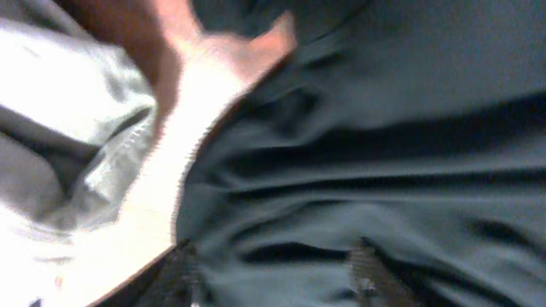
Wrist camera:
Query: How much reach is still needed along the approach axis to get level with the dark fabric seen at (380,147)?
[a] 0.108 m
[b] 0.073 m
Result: [b]
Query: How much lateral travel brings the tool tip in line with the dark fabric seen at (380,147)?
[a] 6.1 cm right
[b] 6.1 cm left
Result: [a]
